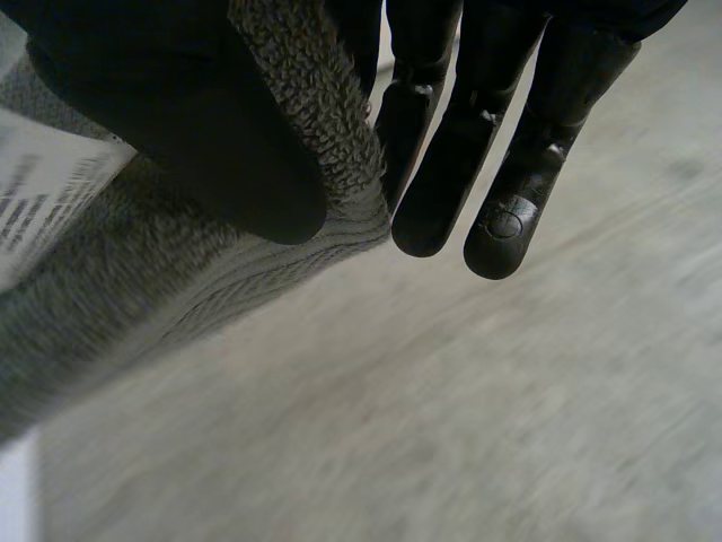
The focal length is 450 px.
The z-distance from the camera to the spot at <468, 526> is 0.480 m.
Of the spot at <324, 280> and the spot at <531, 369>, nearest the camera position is the spot at <531, 369>.
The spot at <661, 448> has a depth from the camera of 0.498 m.
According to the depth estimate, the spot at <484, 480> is 0.502 m from the camera.
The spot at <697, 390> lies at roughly 0.527 m from the camera.
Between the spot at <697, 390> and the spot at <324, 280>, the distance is 0.499 m.
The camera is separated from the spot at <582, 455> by 0.503 m.
